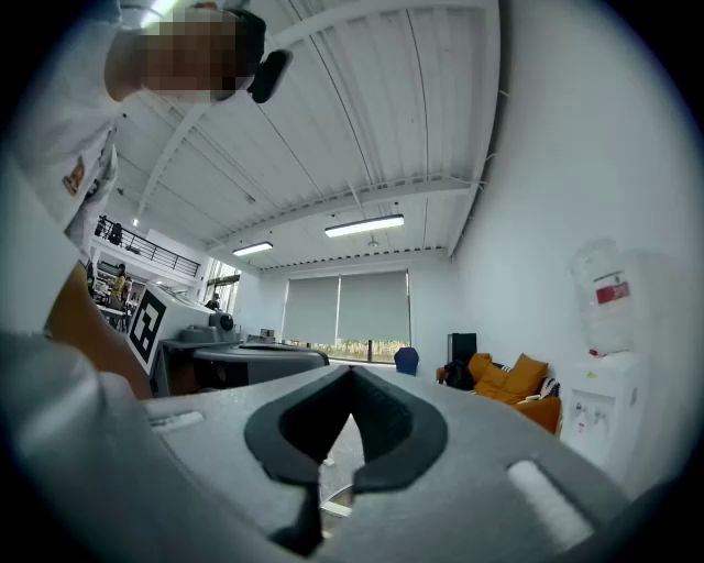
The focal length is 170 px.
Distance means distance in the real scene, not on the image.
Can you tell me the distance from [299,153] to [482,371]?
11.402ft

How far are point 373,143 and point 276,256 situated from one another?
11.807 ft

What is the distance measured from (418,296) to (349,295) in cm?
170.9

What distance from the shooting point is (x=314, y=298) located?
445.9 centimetres

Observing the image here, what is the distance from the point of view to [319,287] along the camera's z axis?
14.861ft

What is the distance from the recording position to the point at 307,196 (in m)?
2.30

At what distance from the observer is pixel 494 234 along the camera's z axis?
5.456ft

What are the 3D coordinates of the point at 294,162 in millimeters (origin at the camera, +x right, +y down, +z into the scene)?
(-738, -1479, 1729)

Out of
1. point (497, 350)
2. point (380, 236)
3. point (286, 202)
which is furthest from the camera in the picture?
point (380, 236)

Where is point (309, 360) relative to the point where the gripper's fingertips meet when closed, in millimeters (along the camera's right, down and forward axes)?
(-27, 7, 11)

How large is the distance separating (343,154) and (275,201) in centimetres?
133.4

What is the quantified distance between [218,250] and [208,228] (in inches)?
35.07

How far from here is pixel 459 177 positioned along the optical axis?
1.84 m

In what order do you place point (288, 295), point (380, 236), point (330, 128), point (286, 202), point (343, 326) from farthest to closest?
point (288, 295) > point (343, 326) > point (380, 236) > point (286, 202) > point (330, 128)

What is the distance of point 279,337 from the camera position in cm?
420.8

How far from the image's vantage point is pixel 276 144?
4.809 feet

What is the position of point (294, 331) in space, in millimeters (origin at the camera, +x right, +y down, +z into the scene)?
(-1639, 1391, 4307)

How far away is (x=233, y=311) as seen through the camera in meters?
4.74

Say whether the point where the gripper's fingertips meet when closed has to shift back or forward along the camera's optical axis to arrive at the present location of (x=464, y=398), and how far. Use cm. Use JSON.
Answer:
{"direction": "back", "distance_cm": 4.8}

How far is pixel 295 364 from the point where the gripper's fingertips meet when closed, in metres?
0.04

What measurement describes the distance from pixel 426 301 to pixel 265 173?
12.400ft

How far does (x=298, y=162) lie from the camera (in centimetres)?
173.6

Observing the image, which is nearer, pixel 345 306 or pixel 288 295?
pixel 345 306

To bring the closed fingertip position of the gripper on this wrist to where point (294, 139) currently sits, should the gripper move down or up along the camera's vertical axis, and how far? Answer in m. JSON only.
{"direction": "up", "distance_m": 1.625}

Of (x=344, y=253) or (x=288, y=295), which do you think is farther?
(x=288, y=295)

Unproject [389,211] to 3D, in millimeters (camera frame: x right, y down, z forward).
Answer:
(608, -1170, 2628)
